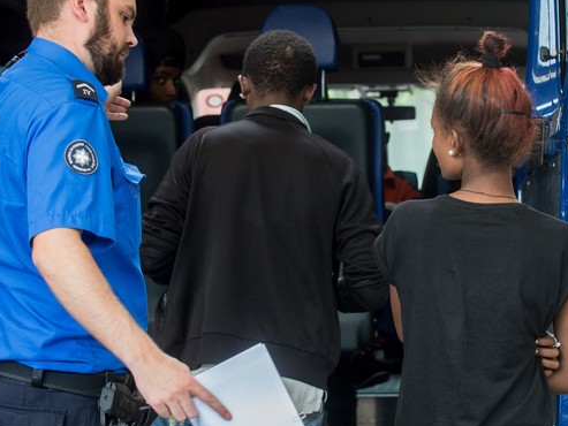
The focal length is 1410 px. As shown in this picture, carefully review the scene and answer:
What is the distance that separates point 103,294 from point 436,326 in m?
0.64

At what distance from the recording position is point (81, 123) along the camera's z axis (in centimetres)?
280

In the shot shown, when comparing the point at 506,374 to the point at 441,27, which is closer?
the point at 506,374

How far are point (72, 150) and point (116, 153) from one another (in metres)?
0.19

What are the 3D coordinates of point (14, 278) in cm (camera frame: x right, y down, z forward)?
(-55, 13, 286)

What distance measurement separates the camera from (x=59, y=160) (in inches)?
108

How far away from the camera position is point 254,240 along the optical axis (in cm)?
365

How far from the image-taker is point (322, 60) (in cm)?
524

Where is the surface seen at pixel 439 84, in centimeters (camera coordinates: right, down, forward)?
(32, -26, 293)

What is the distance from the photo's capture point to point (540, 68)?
404 cm

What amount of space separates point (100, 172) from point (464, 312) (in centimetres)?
76

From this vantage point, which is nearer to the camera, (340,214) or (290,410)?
(290,410)

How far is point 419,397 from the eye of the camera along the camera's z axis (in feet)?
8.98

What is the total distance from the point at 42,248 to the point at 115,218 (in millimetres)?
256

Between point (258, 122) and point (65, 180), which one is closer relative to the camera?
point (65, 180)

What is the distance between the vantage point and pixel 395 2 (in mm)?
7154

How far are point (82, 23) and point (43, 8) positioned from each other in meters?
0.09

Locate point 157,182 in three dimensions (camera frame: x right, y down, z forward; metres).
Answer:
(-0.46, -0.11, 5.11)

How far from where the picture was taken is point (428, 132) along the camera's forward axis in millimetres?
7224

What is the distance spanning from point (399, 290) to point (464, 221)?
0.64 ft

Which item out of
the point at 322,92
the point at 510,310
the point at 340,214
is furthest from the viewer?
the point at 322,92

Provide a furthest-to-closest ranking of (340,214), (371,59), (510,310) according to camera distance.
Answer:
(371,59), (340,214), (510,310)

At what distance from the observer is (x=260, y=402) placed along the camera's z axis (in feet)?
9.64
